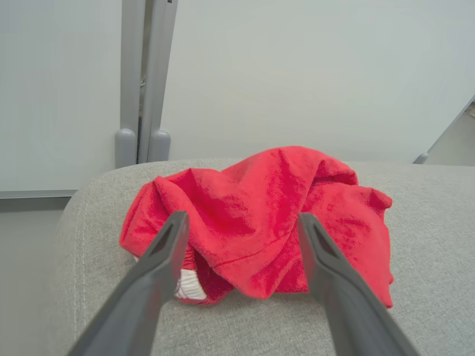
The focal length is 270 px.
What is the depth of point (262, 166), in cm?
21.0
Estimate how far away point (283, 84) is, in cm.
58.8
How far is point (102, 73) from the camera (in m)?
0.461
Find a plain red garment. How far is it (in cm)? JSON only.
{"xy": [244, 201], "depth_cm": 18.8}
